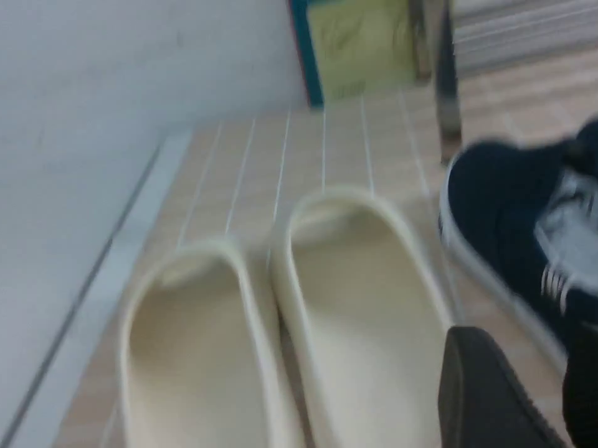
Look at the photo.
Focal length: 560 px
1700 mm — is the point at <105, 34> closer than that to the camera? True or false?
True.

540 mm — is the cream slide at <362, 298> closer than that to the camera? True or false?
True.

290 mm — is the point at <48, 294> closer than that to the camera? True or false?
False.

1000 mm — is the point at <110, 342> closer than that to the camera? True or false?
True.

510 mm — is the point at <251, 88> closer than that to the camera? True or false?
False.

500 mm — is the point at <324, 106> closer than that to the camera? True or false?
False.

